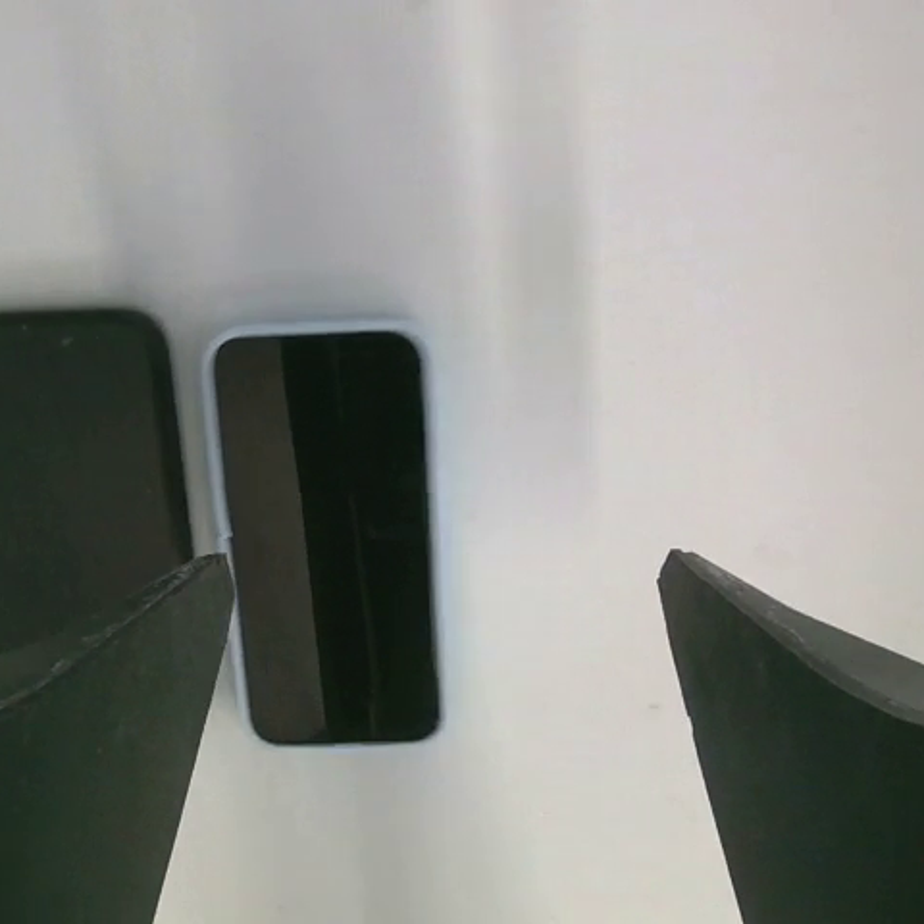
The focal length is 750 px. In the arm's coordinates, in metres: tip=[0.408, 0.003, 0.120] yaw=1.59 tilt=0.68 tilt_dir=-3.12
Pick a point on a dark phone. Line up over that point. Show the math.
Dark phone: pixel (58, 409)
Where the gripper would land: (453, 455)
Offset right in the image ~ -0.127 m
Offset up in the image ~ 0.018 m
Image right, in the arm's axes = (cos(yaw), sin(yaw)) = (cos(1.59), sin(1.59)) = (-0.019, 1.000)
Image up, in the arm's axes = (-sin(yaw), cos(yaw)) = (-1.000, -0.019)
Move = offset right * image right + offset up * image up = -0.127 * (-0.019, 1.000) + 0.018 * (-1.000, -0.019) = (-0.016, -0.127) m
New position = tip + move = (0.408, 0.003) + (-0.016, -0.127) = (0.392, -0.124) m
Distance to move = sqrt((-0.016)**2 + (-0.127)**2) = 0.128 m
Already lined up (within 0.02 m)? 0.128 >= 0.02, so no
